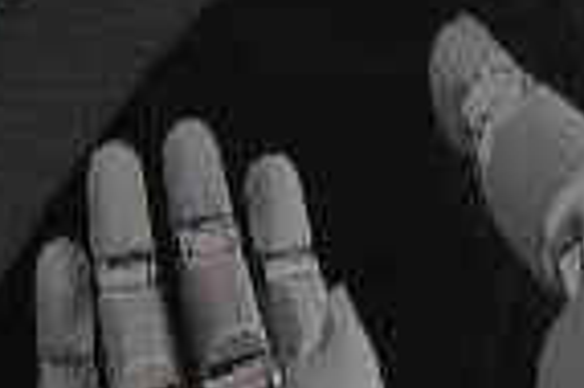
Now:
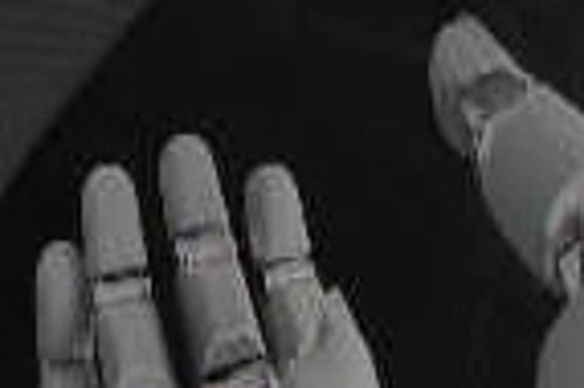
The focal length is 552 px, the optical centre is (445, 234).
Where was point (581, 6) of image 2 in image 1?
out of view
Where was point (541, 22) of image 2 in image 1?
[554, 44]
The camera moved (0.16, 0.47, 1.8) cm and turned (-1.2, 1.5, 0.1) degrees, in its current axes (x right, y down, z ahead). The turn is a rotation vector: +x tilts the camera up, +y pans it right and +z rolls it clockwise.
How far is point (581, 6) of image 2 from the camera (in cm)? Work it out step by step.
Same point in image 1: out of view, so can't triangulate
Estimated depth ≈ 88.7 cm
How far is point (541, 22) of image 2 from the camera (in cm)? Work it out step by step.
Same point in image 1: (554, 44)
Lens distortion: too large to triangulate
Estimated depth ≈ 84.4 cm
